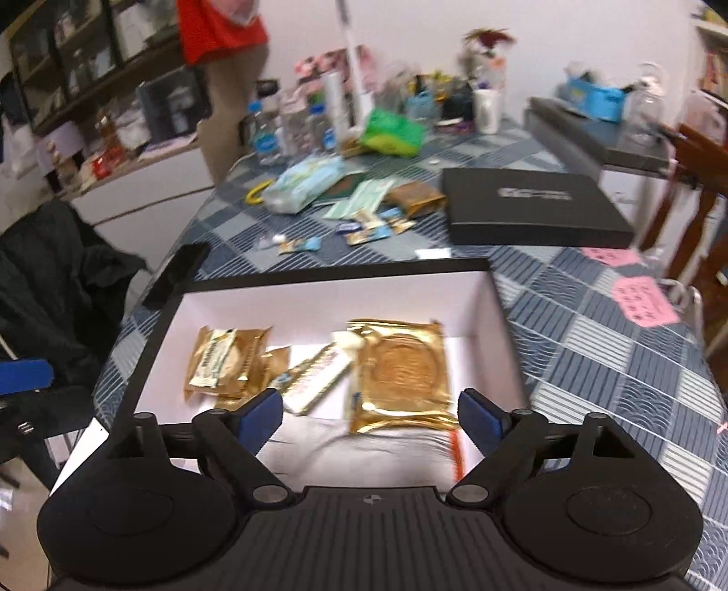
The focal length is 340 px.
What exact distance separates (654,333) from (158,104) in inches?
53.14

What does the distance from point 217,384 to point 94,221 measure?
1216mm

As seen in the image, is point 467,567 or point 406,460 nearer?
point 467,567

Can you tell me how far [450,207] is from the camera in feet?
1.62

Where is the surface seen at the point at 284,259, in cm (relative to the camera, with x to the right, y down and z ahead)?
(-13.7, -8.3, 51.4)

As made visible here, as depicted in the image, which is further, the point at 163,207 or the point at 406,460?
the point at 163,207

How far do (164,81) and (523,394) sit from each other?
1.20 metres

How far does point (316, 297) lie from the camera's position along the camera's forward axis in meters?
0.32

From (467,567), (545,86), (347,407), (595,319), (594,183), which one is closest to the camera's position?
(467,567)

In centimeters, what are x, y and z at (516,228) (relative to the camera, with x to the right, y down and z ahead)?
(21.1, -12.3, 45.8)

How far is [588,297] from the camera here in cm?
39.3

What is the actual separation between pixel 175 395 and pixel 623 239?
656 mm

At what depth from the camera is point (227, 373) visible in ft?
0.97

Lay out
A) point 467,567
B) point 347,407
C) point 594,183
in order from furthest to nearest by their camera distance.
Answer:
point 594,183 > point 347,407 > point 467,567

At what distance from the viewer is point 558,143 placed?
84.5 cm

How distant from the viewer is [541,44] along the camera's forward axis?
81.6 centimetres

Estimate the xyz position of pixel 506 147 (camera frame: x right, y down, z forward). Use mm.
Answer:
(344, -424, 754)

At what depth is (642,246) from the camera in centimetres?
62.2

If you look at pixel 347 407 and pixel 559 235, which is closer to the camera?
pixel 347 407

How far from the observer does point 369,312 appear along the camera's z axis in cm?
33.7

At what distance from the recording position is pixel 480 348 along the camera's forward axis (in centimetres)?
34.0

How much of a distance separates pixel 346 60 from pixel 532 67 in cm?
66.9

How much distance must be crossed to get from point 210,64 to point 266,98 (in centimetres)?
23.2
